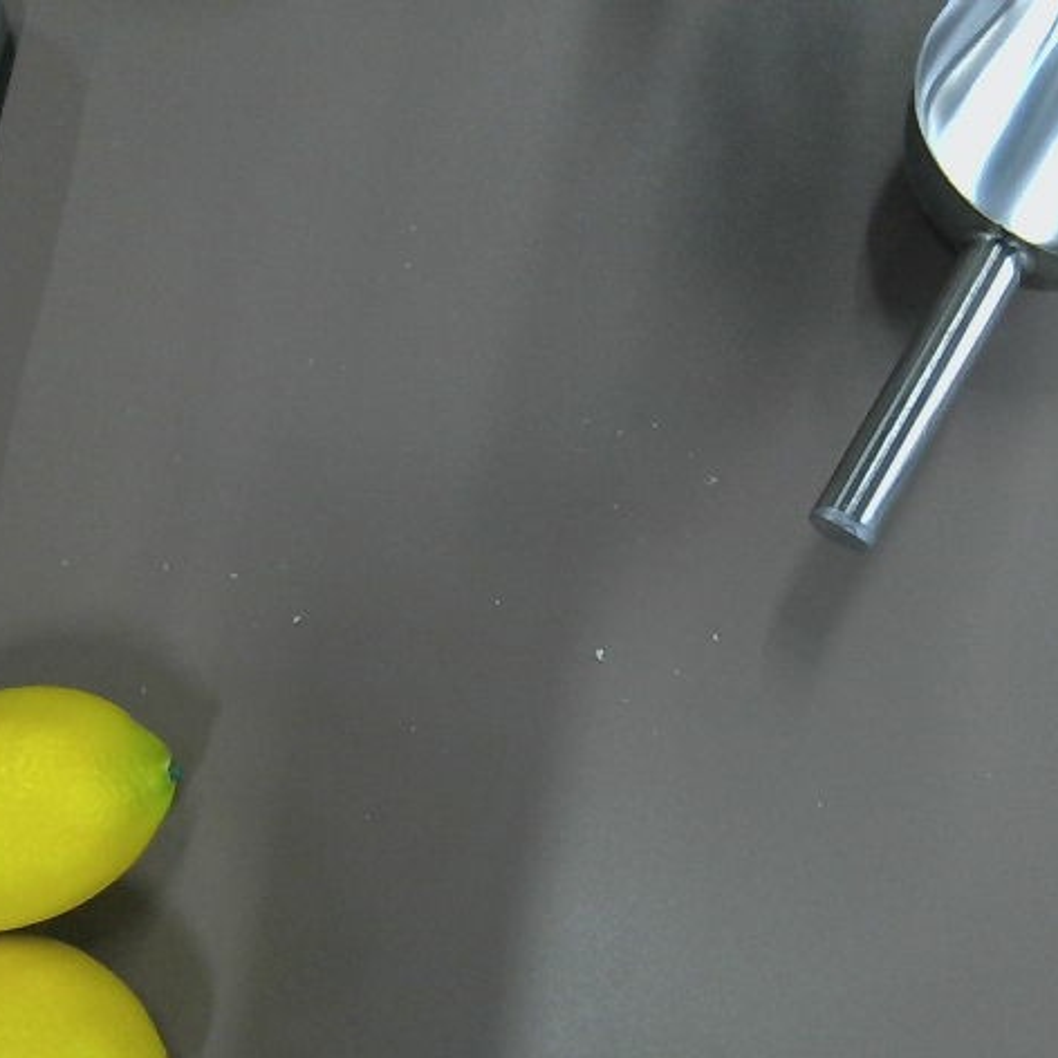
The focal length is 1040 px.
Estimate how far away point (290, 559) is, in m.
0.334
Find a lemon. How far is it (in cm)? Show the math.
Location: (34, 790)
Endpoints: (36, 687), (36, 920)
Size in pixels = 920 − 687 = 233 px
Physical size ≈ 6.4 cm
Depth = focal length × physical size ÷ size in pixels = 1040 × 6.4 ÷ 233 = 28.6 cm
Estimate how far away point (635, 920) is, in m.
0.327
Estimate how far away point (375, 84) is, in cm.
34.0
